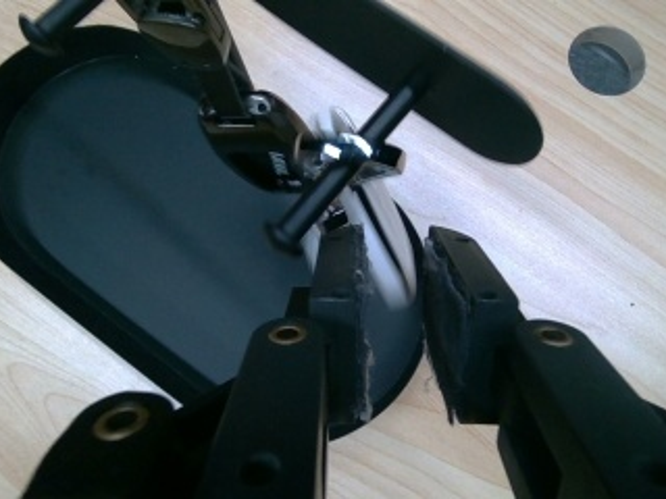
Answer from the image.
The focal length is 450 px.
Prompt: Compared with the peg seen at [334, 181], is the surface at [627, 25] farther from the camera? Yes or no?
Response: Yes

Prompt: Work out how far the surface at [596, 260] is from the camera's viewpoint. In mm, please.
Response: 263 millimetres

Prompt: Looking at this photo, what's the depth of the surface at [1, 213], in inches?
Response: 11.4 inches

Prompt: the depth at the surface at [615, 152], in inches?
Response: 10.8 inches

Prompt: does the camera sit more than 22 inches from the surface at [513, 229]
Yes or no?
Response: No

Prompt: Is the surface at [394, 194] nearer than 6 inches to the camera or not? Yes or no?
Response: No

